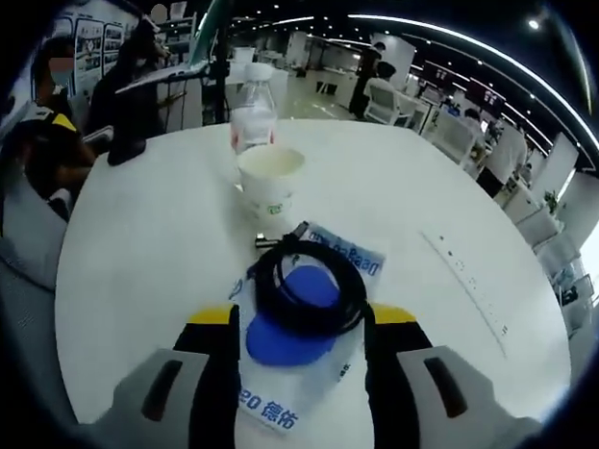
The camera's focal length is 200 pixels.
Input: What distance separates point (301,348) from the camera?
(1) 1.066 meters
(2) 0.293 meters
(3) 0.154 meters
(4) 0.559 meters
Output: (3) 0.154 meters
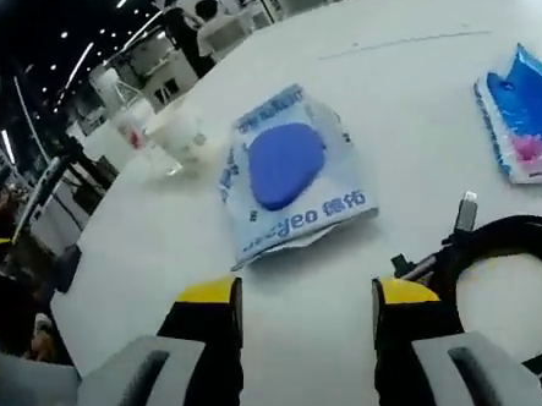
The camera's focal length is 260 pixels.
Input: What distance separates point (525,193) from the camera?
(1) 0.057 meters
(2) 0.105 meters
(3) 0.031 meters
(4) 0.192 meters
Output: (2) 0.105 meters
